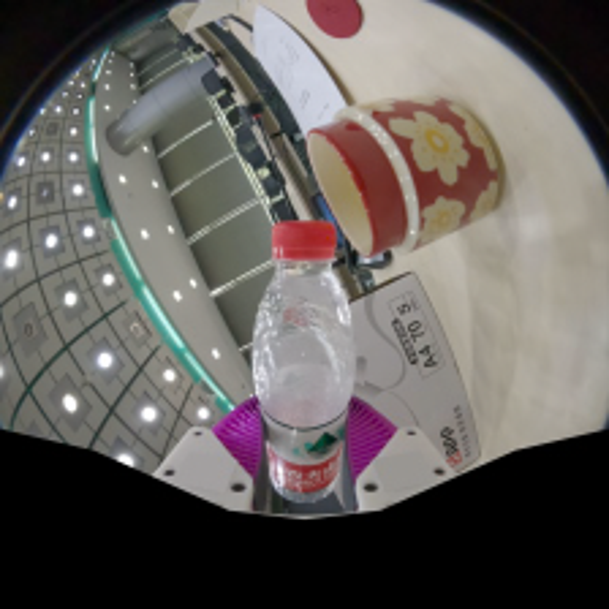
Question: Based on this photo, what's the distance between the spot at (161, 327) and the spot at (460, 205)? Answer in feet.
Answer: 11.9

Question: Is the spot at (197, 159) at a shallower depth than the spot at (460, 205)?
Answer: No

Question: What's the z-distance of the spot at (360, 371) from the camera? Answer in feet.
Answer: 0.9

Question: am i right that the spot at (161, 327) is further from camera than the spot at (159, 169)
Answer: No

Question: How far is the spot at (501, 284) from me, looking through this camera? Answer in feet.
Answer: 0.4

